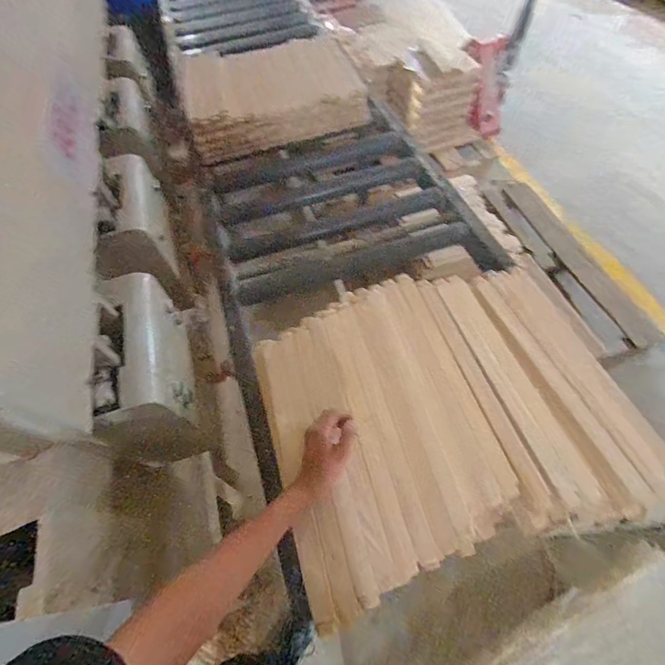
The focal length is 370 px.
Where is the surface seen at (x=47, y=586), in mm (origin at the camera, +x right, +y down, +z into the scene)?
(-384, 343, 499)

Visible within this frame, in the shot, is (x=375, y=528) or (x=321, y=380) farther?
(x=321, y=380)

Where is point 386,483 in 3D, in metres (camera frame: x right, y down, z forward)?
(0.079, 0.220, 0.539)

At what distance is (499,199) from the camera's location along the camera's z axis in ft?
6.86

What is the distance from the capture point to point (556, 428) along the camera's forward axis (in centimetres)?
59.8

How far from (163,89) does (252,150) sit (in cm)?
109.4

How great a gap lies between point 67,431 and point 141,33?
2053 millimetres

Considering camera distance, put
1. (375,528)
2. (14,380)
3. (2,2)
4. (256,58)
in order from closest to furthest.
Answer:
1. (14,380)
2. (375,528)
3. (2,2)
4. (256,58)

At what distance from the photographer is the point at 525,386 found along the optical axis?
0.64m

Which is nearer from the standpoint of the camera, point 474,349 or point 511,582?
point 474,349

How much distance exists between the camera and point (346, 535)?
51.5cm

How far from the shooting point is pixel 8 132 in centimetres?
56.6

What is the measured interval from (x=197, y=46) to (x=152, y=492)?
2032 mm

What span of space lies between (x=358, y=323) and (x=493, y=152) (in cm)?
202.0

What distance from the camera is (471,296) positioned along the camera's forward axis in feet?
2.36

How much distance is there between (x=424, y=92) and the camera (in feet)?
6.39

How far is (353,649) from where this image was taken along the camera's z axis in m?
1.13

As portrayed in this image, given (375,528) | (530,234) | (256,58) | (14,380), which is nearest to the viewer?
(14,380)

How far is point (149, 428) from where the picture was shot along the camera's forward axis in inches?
25.85

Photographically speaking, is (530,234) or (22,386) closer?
(22,386)

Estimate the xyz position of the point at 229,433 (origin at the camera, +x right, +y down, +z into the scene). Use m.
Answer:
(-0.355, 0.350, 1.276)

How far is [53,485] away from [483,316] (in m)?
0.77

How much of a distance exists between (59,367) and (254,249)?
62.8 centimetres
